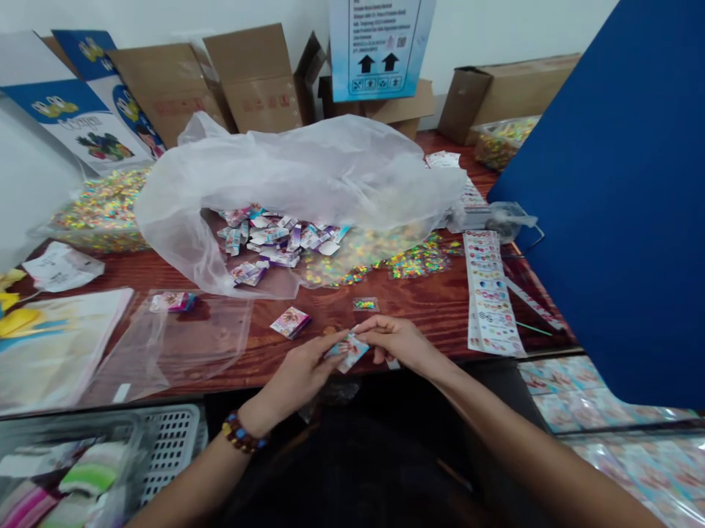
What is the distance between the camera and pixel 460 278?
50.8cm

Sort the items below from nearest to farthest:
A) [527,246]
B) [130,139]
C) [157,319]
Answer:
[157,319]
[527,246]
[130,139]

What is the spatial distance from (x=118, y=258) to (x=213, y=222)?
10.55 inches

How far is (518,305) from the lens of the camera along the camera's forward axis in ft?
1.54

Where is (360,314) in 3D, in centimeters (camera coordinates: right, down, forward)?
(1.2, 12.6, 44.2)

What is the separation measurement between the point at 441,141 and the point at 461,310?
101.9 cm

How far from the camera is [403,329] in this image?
31.8cm

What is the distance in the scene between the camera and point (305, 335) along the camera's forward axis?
414 millimetres

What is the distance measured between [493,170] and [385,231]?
0.59 metres

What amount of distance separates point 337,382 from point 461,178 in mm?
983

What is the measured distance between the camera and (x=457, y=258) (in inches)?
21.40

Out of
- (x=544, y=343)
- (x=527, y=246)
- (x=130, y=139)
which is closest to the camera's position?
(x=544, y=343)

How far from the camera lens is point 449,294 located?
48.0 centimetres

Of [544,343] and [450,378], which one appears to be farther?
[544,343]

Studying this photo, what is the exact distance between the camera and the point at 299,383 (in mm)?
258

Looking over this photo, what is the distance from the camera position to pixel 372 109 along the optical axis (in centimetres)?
70.2

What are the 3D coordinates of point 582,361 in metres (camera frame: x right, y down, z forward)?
(0.398, 0.228, 0.453)

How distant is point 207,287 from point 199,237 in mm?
135

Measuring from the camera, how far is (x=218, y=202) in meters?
0.42

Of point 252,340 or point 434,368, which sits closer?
point 434,368

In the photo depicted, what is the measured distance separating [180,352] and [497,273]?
63.7 cm

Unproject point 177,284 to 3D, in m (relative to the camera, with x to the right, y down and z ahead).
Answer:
(-0.404, 0.064, 0.491)

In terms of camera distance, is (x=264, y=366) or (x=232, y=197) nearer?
(x=264, y=366)
